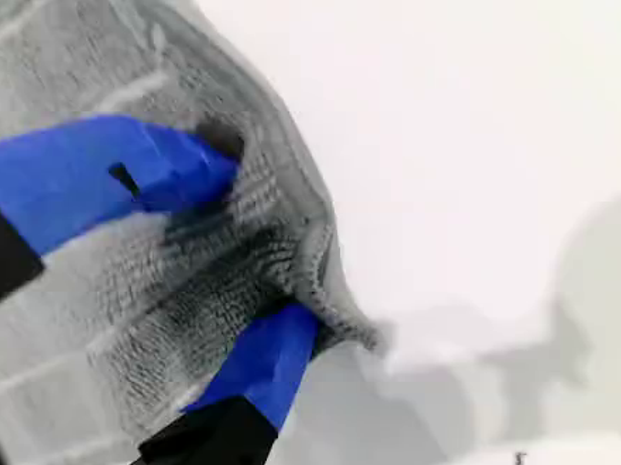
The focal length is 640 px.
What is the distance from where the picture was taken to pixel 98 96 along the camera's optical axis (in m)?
0.172

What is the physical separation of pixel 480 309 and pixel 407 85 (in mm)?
54

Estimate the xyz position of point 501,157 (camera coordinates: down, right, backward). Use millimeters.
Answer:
(-16, 41, -136)

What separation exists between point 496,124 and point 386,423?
3.09 inches

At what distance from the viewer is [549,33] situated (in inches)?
5.03

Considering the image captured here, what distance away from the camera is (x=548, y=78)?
12.9cm

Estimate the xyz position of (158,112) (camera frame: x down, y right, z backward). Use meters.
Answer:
(-0.031, -0.038, -0.167)

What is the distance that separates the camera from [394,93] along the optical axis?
14.2 cm

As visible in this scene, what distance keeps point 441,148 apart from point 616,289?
0.159 ft

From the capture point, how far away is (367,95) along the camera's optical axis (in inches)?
5.70

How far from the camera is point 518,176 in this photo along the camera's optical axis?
135 millimetres

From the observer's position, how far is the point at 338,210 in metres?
0.154

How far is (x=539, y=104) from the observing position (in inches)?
5.15

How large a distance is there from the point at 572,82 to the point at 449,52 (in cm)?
2.6

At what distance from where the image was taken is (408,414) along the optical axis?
0.514 ft

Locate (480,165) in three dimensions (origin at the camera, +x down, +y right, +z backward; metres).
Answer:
(-0.015, 0.037, -0.138)
